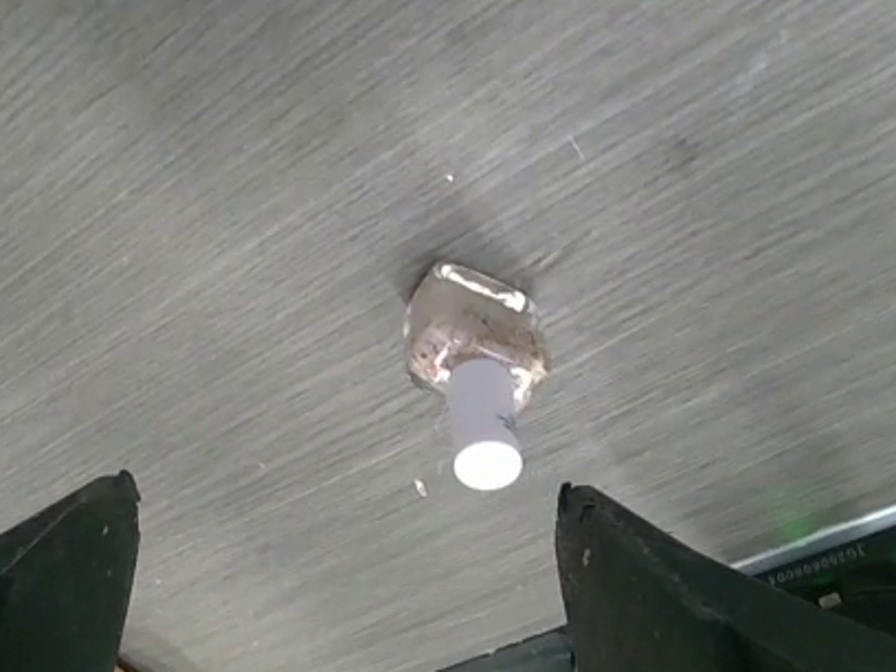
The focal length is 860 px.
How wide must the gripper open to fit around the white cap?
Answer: 1.4 cm.
